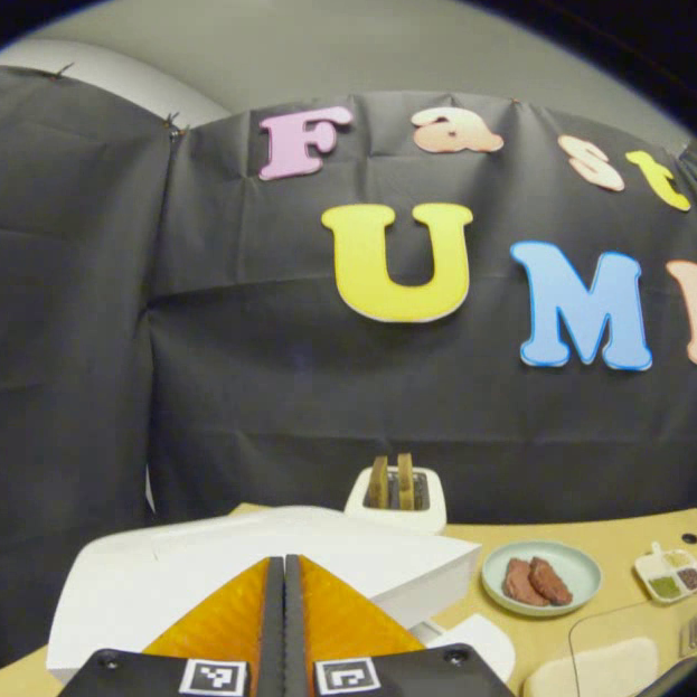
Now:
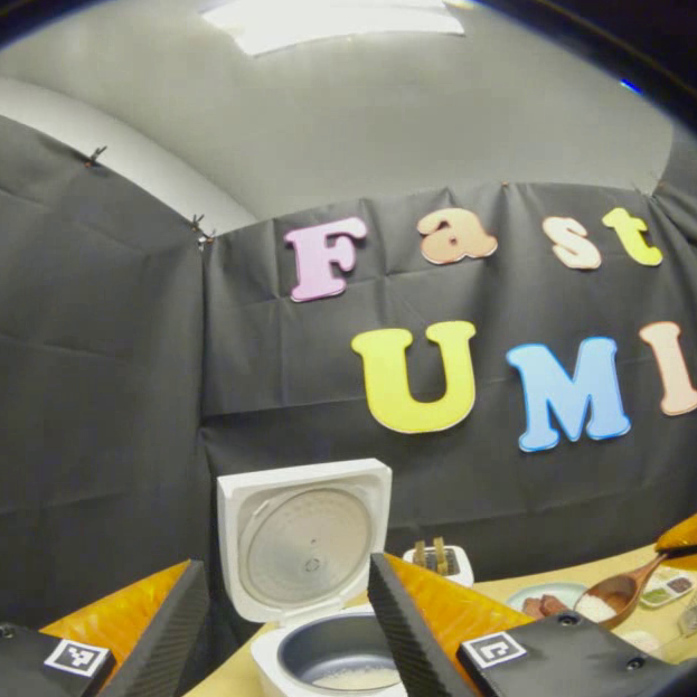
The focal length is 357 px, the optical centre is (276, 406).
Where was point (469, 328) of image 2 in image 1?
[465, 213]
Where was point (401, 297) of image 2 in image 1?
[385, 178]
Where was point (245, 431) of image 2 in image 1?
[195, 313]
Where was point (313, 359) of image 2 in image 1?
[277, 235]
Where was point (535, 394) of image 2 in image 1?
[543, 298]
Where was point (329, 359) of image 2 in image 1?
[295, 235]
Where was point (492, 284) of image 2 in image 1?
[496, 179]
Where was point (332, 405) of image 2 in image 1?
[294, 283]
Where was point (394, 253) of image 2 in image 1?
[381, 138]
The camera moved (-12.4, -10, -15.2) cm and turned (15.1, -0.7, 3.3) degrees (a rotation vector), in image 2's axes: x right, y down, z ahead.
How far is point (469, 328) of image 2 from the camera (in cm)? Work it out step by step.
Same point in image 1: (465, 213)
Lens distortion: too large to triangulate
Depth ≈ 88.5 cm
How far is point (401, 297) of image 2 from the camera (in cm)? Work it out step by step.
Same point in image 1: (385, 178)
Lens distortion: too large to triangulate
Depth ≈ 99.8 cm
